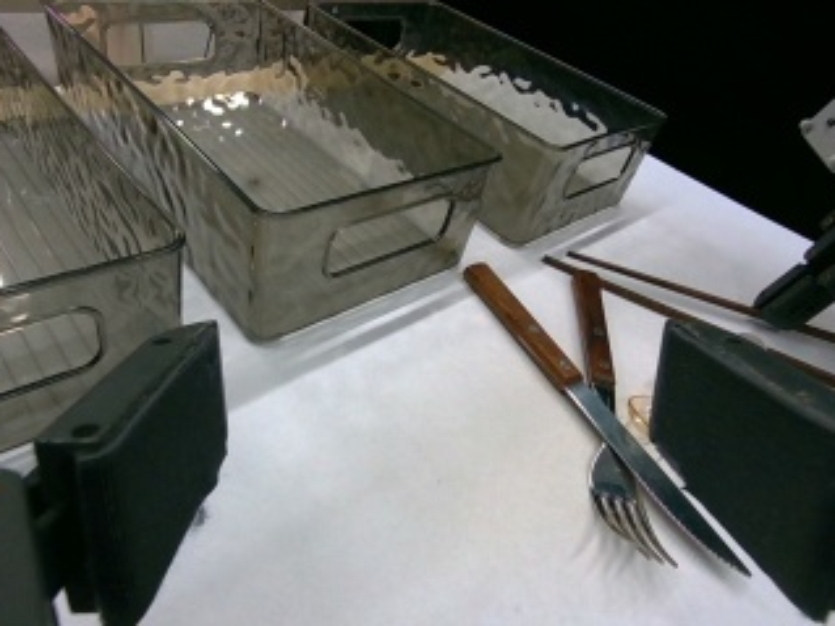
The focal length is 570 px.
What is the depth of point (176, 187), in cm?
28.2
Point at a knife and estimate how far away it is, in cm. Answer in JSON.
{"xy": [564, 373], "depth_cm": 28.9}
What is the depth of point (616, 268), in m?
0.393
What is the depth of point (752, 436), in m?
0.075
